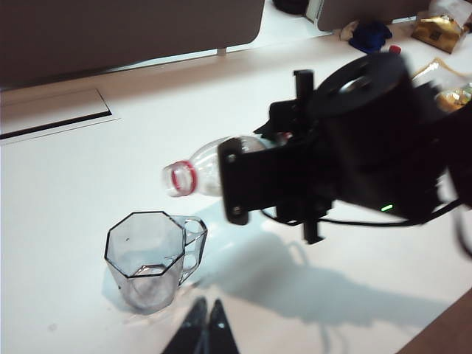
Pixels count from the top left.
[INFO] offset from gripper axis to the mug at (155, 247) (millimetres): 101 to the left, 197 down
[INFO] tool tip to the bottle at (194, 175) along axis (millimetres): 198
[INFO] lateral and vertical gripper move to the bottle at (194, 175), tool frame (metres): 0.036 to the left, 0.064 down
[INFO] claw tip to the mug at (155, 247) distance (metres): 0.339
